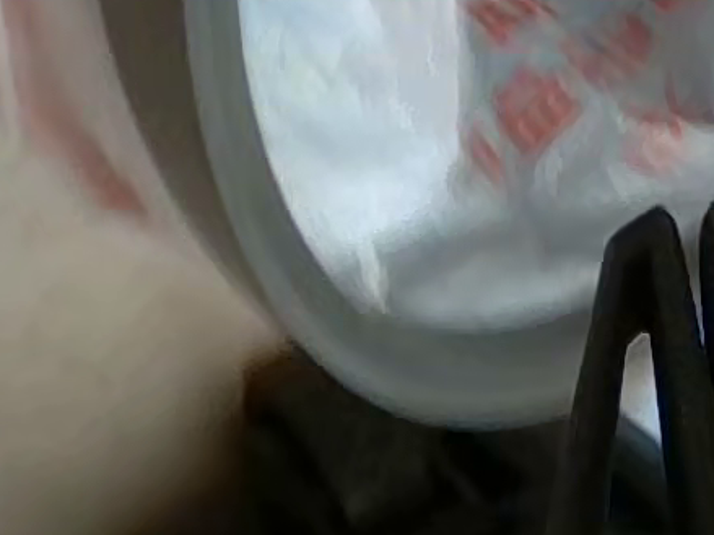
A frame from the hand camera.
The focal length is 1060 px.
whats closer to the camera the new bag at pixel [570, 15] or the spot at pixel [152, 448]
the new bag at pixel [570, 15]
Between the new bag at pixel [570, 15] and the spot at pixel [610, 127], how far is it?
0.038m
Depth to the spot at pixel [610, 127], please.
0.278m
Does the spot at pixel [425, 327] appear deeper in the image than the spot at pixel [90, 480]? Yes or no?
no
Depth-wise, which is further back, the spot at pixel [693, 70] or the spot at pixel [482, 378]?
the spot at pixel [693, 70]
